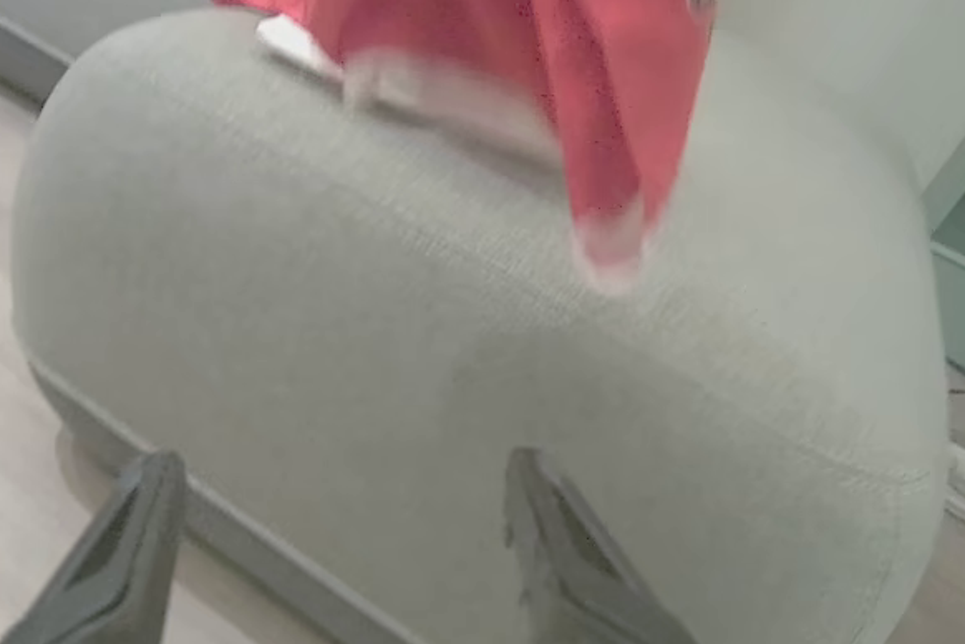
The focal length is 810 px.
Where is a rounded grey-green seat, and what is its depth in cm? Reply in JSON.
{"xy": [388, 286], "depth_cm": 42.8}
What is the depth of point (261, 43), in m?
0.512
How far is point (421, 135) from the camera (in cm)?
46.1
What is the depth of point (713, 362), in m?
0.384
